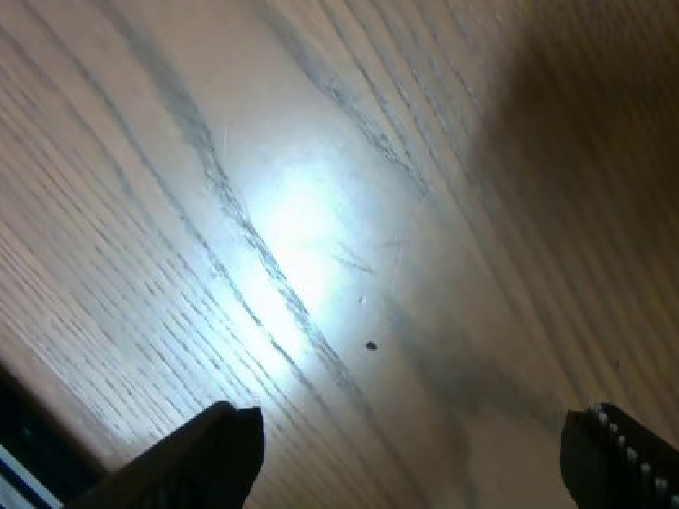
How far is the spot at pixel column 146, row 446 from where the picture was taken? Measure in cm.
25.4
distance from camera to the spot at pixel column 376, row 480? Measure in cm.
23.0
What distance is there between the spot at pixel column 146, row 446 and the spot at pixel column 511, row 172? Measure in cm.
20.1
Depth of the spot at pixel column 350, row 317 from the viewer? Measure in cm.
20.7
